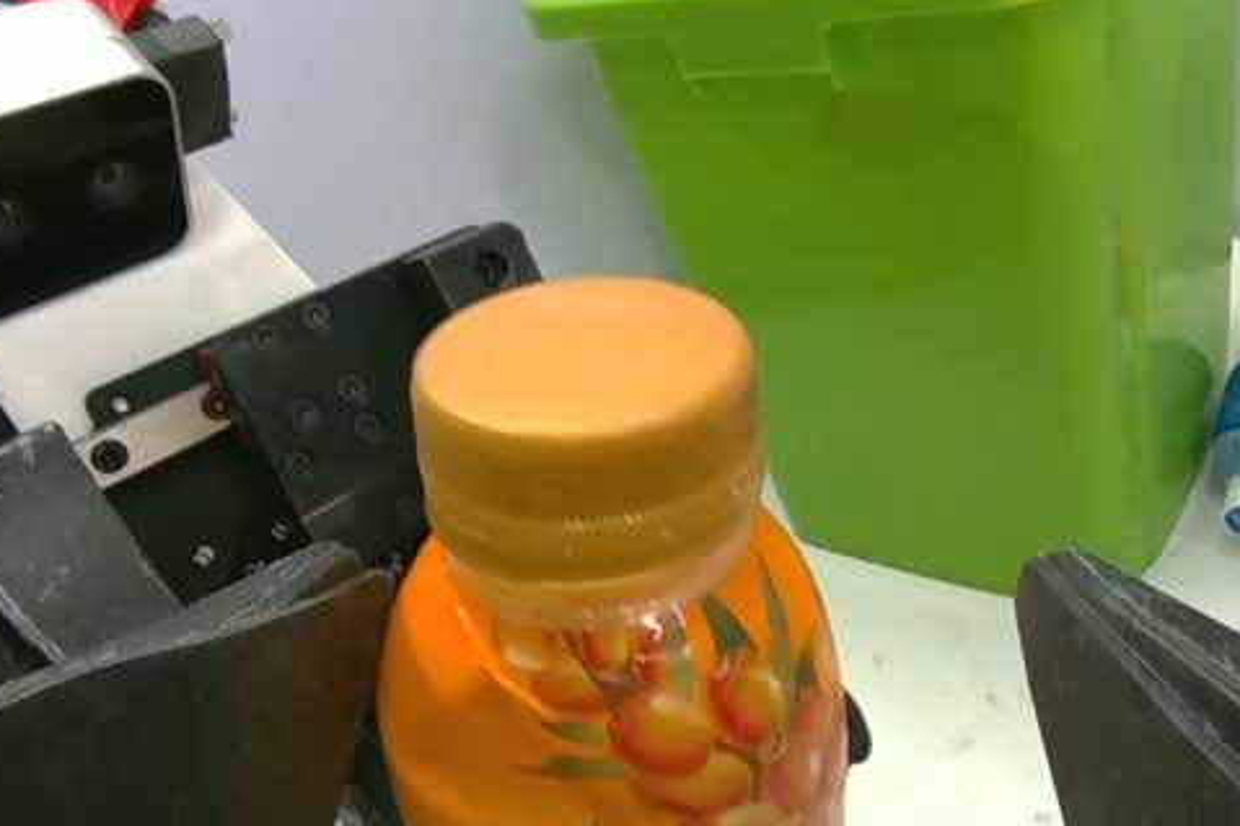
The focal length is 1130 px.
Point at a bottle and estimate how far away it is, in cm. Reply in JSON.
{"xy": [609, 679], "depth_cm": 12.6}
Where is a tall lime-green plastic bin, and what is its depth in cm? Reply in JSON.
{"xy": [930, 122], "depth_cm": 46.2}
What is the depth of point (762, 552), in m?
0.137
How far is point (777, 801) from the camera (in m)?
0.135
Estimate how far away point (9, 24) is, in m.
0.174
